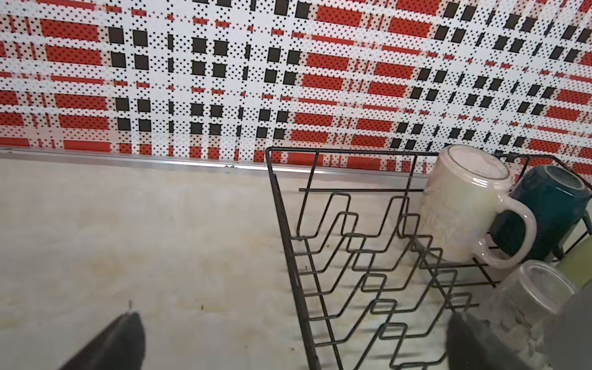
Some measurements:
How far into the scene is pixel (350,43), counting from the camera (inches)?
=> The camera is 20.1 inches from pixel (350,43).
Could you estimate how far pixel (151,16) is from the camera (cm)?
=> Close to 44.2 centimeters.
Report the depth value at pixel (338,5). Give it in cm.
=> Maybe 47.2 centimeters.
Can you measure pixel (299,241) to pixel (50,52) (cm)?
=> Roughly 41.4 centimeters.
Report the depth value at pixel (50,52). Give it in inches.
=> 17.7 inches or so.
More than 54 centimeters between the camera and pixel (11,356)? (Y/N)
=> N.
